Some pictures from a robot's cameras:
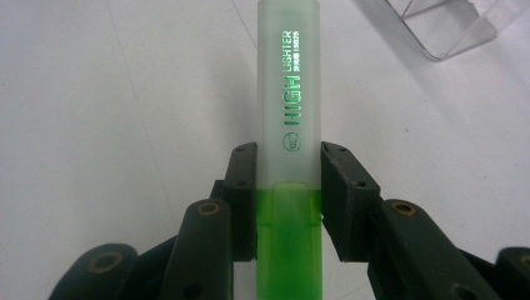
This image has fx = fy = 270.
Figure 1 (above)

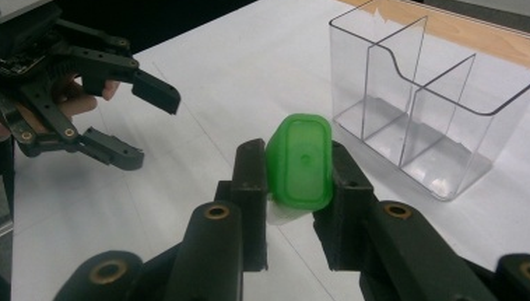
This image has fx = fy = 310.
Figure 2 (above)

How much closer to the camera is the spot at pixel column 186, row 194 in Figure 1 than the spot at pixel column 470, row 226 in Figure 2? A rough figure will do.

5 cm

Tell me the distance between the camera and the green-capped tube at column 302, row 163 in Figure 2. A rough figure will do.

Approx. 9 cm

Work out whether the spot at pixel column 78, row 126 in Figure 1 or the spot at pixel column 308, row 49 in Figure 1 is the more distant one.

The spot at pixel column 78, row 126 in Figure 1

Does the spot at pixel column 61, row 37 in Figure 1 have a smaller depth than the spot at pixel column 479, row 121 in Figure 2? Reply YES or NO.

NO

